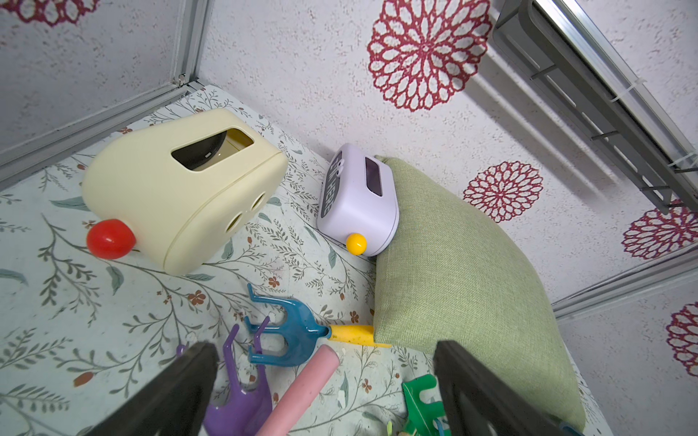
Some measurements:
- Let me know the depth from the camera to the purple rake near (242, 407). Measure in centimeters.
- 21 cm
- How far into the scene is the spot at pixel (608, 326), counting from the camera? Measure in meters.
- 0.69 m
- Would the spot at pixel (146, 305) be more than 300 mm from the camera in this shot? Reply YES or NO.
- NO
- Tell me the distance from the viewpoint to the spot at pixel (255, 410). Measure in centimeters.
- 22 cm
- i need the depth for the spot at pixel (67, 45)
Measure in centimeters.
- 29 cm
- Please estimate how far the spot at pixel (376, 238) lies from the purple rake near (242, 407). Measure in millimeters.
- 247 mm
